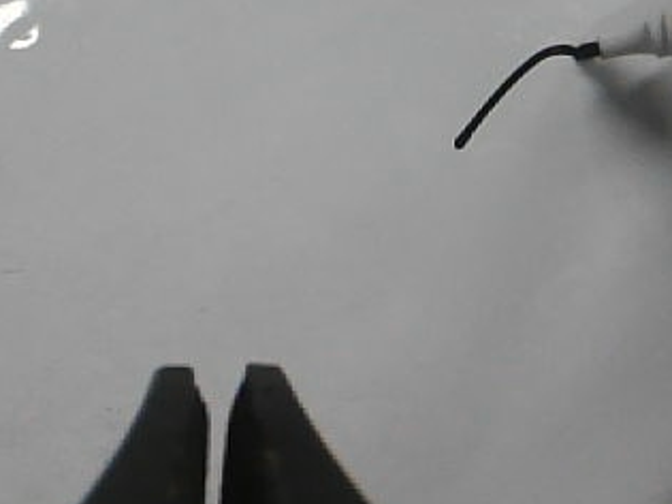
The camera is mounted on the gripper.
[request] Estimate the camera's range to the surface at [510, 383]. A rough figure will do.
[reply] 12 inches.
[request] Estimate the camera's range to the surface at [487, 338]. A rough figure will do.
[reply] 11 inches.
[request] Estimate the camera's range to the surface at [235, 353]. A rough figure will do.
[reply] 10 inches.
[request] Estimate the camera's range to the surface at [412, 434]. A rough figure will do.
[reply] 11 inches.
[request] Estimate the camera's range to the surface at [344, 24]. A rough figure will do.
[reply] 10 inches.
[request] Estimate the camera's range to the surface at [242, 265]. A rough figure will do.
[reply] 9 inches.
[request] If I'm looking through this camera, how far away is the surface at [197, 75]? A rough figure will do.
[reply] 9 inches.
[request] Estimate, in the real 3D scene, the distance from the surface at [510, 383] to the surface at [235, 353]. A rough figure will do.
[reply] 3 inches.
